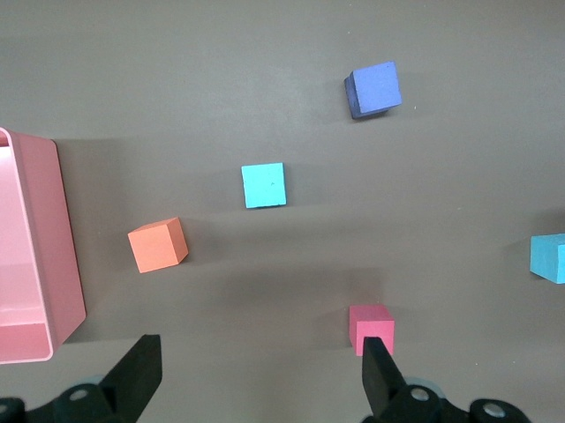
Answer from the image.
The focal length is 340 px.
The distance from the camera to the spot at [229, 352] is 593 millimeters.
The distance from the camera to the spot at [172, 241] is 503 millimeters.
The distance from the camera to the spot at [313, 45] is 511 millimeters.
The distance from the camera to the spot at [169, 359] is 594 millimeters.
